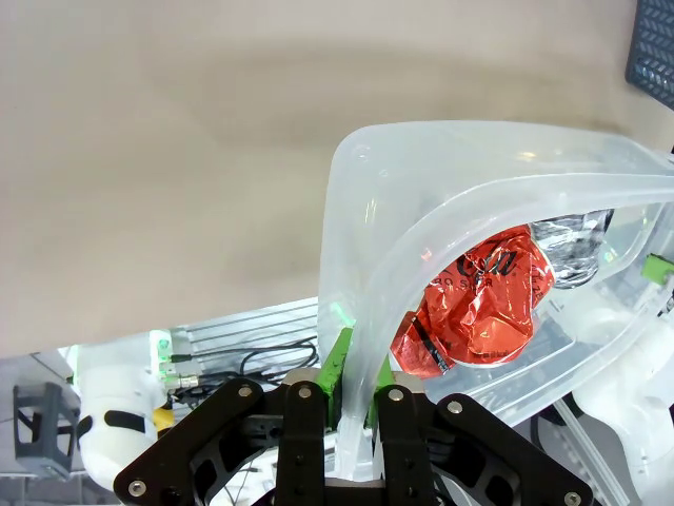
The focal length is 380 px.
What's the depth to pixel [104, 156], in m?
0.254 meters.
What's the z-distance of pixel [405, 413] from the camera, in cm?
9.9 centimeters.
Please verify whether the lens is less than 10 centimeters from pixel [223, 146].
No.
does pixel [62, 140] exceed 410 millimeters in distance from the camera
No.
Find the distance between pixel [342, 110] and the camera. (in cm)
30.2 centimeters.
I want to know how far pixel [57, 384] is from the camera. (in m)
1.516 meters.
